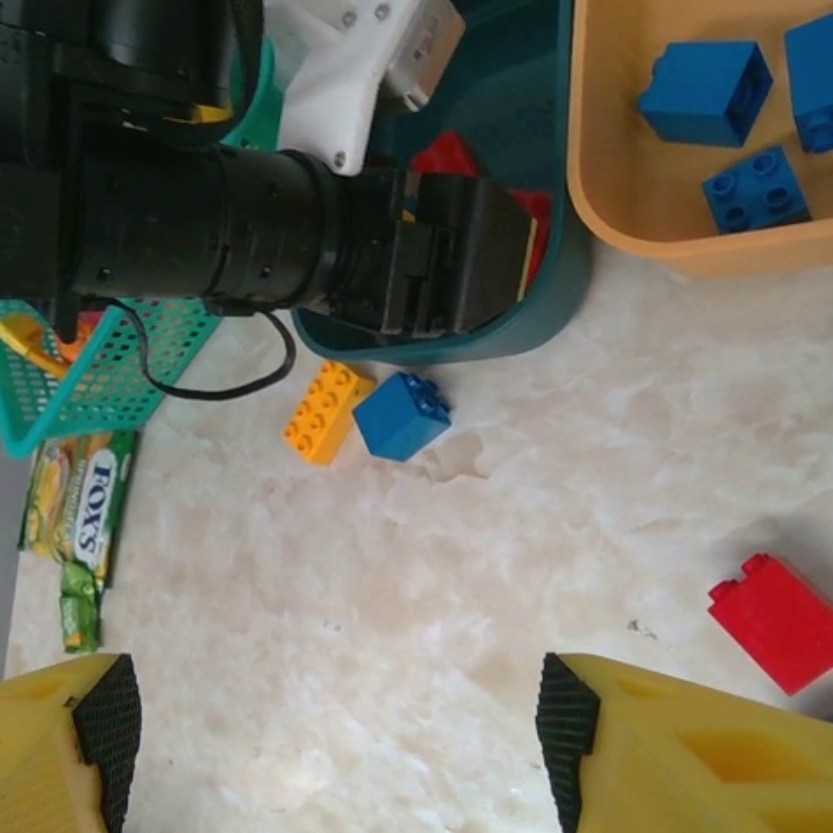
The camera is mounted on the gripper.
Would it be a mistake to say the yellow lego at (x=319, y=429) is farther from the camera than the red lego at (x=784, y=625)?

no

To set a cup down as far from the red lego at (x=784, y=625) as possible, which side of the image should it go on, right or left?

left

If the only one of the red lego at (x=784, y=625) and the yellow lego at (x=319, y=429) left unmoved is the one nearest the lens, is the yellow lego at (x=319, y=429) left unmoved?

no

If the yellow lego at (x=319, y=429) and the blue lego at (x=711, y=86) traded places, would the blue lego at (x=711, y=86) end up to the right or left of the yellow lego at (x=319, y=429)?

left

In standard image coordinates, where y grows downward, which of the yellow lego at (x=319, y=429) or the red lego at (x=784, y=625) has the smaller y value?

the yellow lego

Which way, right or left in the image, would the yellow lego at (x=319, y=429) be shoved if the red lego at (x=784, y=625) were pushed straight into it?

left

